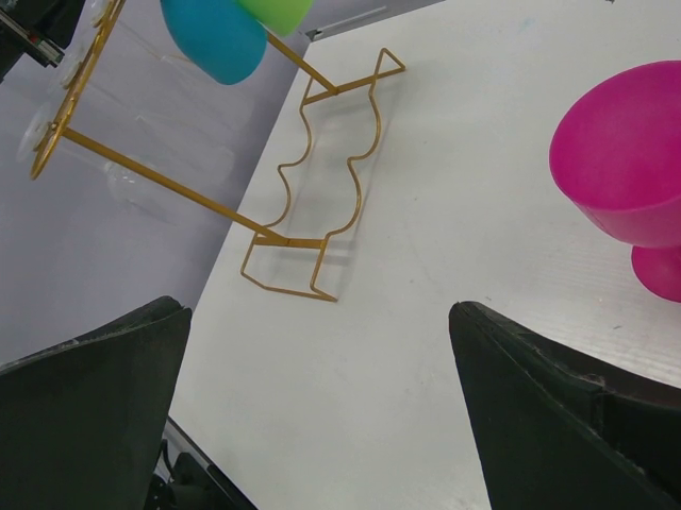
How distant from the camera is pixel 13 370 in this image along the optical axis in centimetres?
8.3

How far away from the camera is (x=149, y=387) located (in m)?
0.116

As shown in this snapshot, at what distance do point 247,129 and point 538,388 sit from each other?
0.834 metres

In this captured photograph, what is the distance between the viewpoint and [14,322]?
643 millimetres

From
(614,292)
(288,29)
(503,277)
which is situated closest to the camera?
(614,292)

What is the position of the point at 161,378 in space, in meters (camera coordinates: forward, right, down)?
(0.124, -0.049, 0.034)

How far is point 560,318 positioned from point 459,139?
9.40 inches

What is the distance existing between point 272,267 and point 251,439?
0.778 ft

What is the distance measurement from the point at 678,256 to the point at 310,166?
1.597 ft

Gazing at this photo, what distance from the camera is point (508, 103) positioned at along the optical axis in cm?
50.0

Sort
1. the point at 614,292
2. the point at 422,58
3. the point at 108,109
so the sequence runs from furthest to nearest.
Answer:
the point at 108,109
the point at 422,58
the point at 614,292

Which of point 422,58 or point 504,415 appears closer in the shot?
point 504,415

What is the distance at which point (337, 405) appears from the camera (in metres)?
0.504

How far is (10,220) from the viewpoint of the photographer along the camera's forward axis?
62.3cm

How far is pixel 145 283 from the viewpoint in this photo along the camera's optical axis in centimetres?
76.3

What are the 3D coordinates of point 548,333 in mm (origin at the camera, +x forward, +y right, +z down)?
(387, 173, 65)

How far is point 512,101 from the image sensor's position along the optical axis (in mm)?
499

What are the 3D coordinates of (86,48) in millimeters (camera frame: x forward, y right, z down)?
(396, -226, -184)

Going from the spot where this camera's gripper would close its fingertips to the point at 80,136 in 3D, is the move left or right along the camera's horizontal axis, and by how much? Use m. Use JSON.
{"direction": "left", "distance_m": 0.247}

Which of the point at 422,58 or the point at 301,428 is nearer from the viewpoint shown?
the point at 301,428

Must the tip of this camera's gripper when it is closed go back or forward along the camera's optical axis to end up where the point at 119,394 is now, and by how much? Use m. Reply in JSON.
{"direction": "back", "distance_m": 0.051}

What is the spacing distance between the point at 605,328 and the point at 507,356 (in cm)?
30.7

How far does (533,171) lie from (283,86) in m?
0.586

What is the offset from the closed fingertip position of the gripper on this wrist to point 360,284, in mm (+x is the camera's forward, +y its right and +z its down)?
(398, 30, 17)

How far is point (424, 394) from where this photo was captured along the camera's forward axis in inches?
17.36

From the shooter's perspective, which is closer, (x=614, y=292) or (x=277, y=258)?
(x=614, y=292)

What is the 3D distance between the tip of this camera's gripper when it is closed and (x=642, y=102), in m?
0.230
